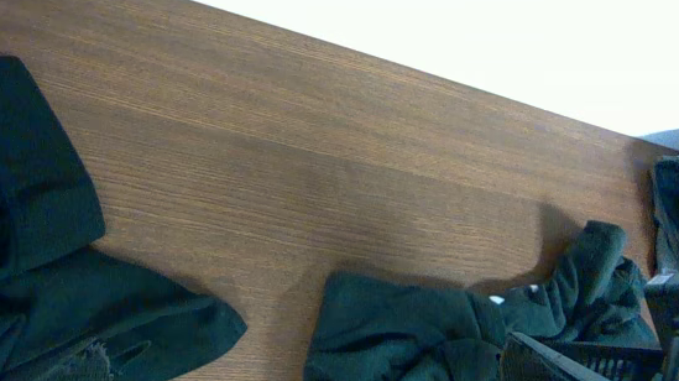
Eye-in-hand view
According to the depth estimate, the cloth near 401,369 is 34.2 centimeters from the camera.
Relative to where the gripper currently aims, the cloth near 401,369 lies 8.0 centimeters to the right and 19.6 centimeters down.
